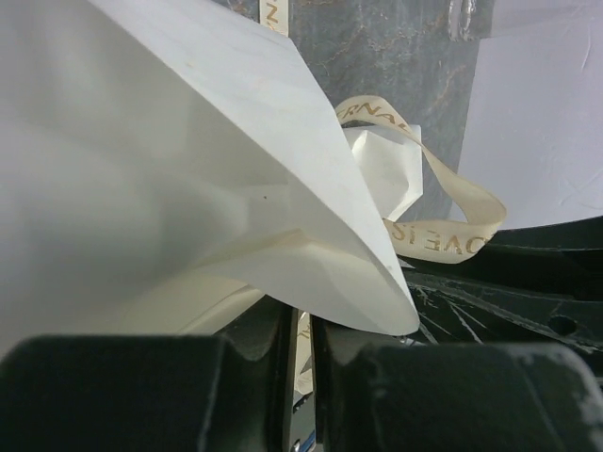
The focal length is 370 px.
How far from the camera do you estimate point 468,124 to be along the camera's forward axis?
2.355ft

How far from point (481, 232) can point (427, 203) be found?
0.433m

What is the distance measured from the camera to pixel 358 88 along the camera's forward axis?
31.0cm

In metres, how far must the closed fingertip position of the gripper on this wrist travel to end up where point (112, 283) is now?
0.079

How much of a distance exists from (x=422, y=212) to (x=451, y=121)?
164mm

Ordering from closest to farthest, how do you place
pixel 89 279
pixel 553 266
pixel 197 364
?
pixel 197 364
pixel 89 279
pixel 553 266

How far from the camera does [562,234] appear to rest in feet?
0.543

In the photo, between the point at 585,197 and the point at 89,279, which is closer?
the point at 89,279

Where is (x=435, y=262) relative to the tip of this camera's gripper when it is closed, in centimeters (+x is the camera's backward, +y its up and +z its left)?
(-3.7, 0.1, -6.7)

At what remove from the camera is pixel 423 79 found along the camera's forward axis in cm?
44.3

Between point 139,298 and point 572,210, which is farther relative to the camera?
point 572,210

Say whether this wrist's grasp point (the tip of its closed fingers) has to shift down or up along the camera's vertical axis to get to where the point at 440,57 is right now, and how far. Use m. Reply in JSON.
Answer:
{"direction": "up", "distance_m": 0.241}

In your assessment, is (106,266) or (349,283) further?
(106,266)

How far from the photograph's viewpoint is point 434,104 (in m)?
0.503

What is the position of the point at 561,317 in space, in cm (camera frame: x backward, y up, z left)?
(-14.3, -3.5, -10.0)

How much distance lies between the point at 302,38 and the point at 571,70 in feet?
2.016

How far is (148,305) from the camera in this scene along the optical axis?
0.528 feet

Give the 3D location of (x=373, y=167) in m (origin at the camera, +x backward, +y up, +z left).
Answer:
(-0.225, 0.037, -0.041)

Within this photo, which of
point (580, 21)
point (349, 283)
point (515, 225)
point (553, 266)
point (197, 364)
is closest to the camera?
point (197, 364)

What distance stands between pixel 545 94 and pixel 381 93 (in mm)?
476

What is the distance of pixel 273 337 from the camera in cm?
8.3

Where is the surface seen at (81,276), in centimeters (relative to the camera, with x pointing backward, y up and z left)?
(-14.2, -1.9, 8.8)

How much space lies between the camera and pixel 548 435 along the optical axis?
0.095 feet

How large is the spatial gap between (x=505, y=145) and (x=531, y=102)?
8.5 cm

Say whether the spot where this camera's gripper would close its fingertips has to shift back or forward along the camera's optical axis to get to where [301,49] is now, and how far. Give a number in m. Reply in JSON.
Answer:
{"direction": "forward", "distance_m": 0.086}

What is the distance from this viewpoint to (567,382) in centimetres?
3.2

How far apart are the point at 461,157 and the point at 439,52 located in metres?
0.319
